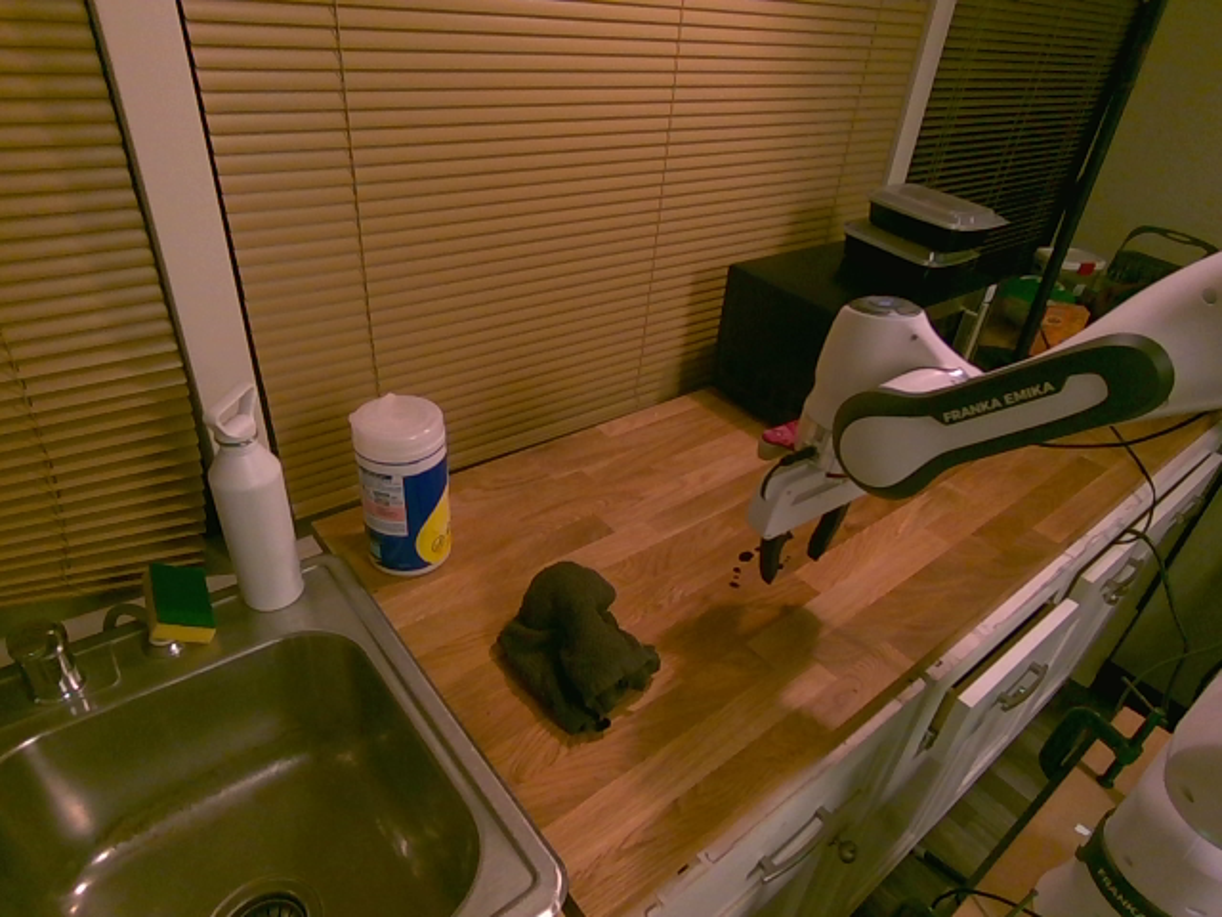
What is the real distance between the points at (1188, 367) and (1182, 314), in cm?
3.6
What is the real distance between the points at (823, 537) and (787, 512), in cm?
14.6
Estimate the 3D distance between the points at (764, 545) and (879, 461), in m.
0.257
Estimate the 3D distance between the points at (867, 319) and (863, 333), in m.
0.013
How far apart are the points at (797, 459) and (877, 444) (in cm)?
15.1
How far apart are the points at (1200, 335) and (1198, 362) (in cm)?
1.8
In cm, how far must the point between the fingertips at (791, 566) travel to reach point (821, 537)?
5.1
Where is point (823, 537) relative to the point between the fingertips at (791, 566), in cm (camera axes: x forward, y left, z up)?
-0.2, -3.9, 3.5
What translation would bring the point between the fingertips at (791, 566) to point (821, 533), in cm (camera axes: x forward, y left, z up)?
-0.1, -3.7, 4.0
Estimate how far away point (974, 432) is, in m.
0.591
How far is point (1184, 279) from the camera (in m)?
0.523
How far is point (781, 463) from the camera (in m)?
0.772
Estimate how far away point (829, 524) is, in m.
0.912
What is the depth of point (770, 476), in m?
0.772
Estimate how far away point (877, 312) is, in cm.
70.6
